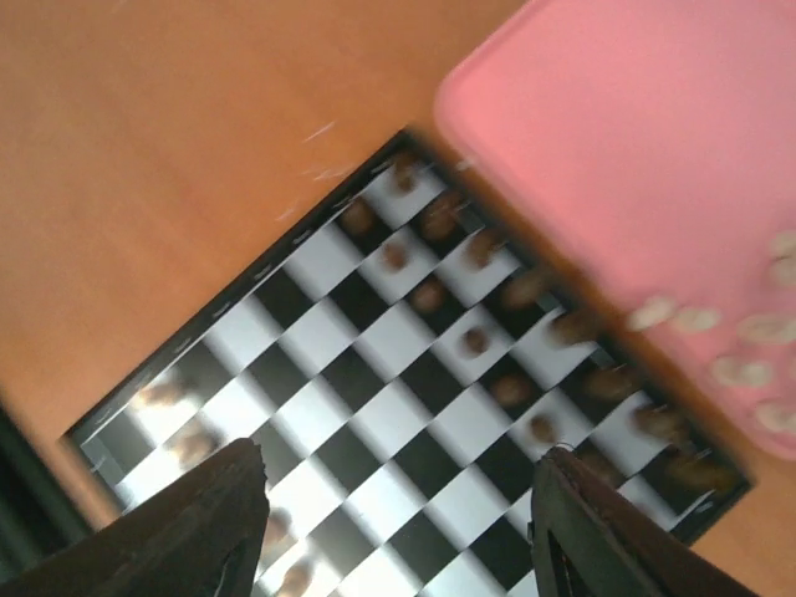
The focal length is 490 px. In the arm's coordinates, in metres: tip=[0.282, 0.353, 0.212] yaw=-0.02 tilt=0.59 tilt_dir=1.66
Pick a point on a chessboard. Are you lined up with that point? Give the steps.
Chessboard: at (402, 357)
Spot straight below the gripper: (429, 402)
Offset right in the picture ≈ -0.015 m
Offset up in the picture ≈ 0.025 m
Picture right, in the arm's axes = (cos(yaw), sin(yaw)) = (cos(-0.02), sin(-0.02)) = (1.000, -0.020)
Picture up, in the arm's axes = (-sin(yaw), cos(yaw)) = (0.020, 1.000)
Move = offset right × picture right + offset up × picture up = -0.015 × (1.000, -0.020) + 0.025 × (0.020, 1.000) = (-0.014, 0.025) m
New position = tip + move = (0.282, 0.353) + (-0.014, 0.025) = (0.268, 0.378) m
Distance to move = √((-0.014)² + 0.025²) = 0.029 m
Lined up (within 0.02 m)? 0.029 ≥ 0.02, so no
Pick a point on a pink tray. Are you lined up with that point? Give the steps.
Pink tray: at (631, 123)
Spot straight below the gripper: (429, 402)
Offset right in the picture ≈ 0.125 m
Offset up in the picture ≈ 0.170 m
Picture right, in the arm's axes = (cos(yaw), sin(yaw)) = (cos(-0.02), sin(-0.02)) = (1.000, -0.020)
Picture up, in the arm's axes = (-sin(yaw), cos(yaw)) = (0.020, 1.000)
Move = offset right × picture right + offset up × picture up = 0.125 × (1.000, -0.020) + 0.170 × (0.020, 1.000) = (0.128, 0.168) m
New position = tip + move = (0.282, 0.353) + (0.128, 0.168) = (0.410, 0.521) m
Distance to move = √(0.128² + 0.168²) = 0.211 m
Lined up (within 0.02 m)? 0.211 ≥ 0.02, so no
